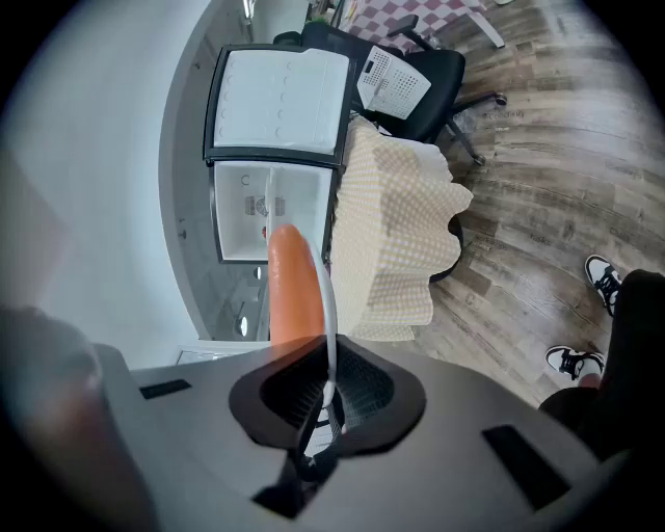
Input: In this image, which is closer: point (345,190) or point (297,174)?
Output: Point (345,190).
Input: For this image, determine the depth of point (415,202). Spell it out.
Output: Thirty-four centimetres.
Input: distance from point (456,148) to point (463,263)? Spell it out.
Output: Sixty-eight centimetres.
